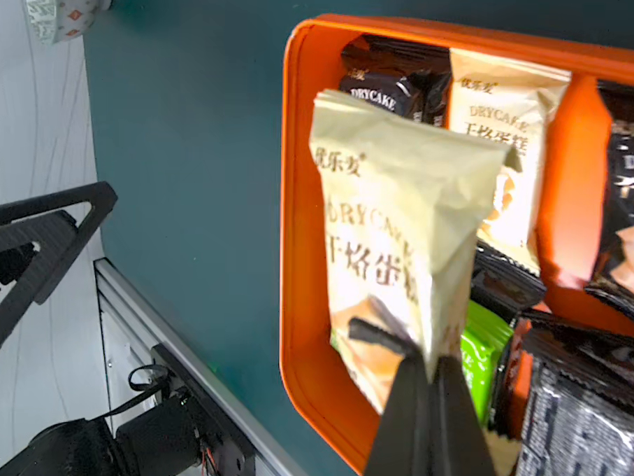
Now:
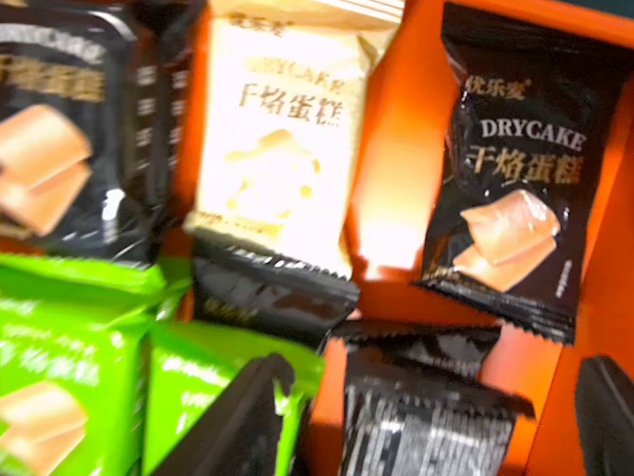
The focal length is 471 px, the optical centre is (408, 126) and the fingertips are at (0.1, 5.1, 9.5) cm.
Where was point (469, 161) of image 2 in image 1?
[616, 188]
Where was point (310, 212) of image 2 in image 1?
[508, 217]
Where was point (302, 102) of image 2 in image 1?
[502, 137]
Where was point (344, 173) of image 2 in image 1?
[530, 190]
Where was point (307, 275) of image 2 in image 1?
[509, 267]
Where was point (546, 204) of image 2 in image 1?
out of view
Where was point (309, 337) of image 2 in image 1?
[505, 311]
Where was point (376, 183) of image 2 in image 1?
[563, 204]
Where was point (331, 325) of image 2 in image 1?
[522, 308]
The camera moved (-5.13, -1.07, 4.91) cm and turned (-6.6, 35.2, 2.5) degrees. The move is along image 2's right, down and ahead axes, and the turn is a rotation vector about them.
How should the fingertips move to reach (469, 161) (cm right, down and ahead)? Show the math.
In image 1: (616, 188)
Lens distortion: small
With the camera's turn undone = (616, 188) rotated by (6.6, -35.2, -2.5) degrees = (314, 127)
Parallax in x = 314 - 469 = -155 px
Pixels from centre = 314 - 408 = -94 px
Depth = (focal length × move right - pixels from centre × move ahead) / parallax = (471 × (-5.13) - (-94) × 4.91) / (-155) = (-2416.23 - (-461.54)) / (-155) = -1954.69 / (-155) = 12.6 cm
Right of the camera = (x - centre x) × depth / focal length = (469 - 408) × 12.6 / 471 = 1.6 cm
Down from the camera = (y - centre y) × depth / focal length = (161 - 126) × 12.6 / 471 = 0.9 cm
Offset = (right, down, depth) - fingertips = (1.6, 0.9, 12.6) - (0.1, 5.1, 9.5) = (1.5, -4.2, 3.1) cm
Between the fingers? no
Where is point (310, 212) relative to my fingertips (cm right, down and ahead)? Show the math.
In image 1: (508, 217)
Lens distortion: small
With the camera's turn undone = (508, 217) rotated by (6.6, -35.2, -2.5) degrees = (210, 166)
Parallax in x = 210 - 310 = -100 px
Pixels from centre = 210 - 408 = -198 px
Depth = (focal length × move right - pixels from centre × move ahead) / parallax = (471 × (-5.13) - (-198) × 4.91) / (-100) = (-2416.23 - (-972.18)) / (-100) = -1444.05 / (-100) = 14.4 cm
Right of the camera = (x - centre x) × depth / focal length = (310 - 408) × 14.4 / 471 = -3.0 cm
Down from the camera = (y - centre y) × depth / focal length = (212 - 126) × 14.4 / 471 = 2.6 cm
Offset = (right, down, depth) - fingertips = (-3.0, 2.6, 14.4) - (0.1, 5.1, 9.5) = (-3.1, -2.5, 4.9) cm
Between the fingers? no
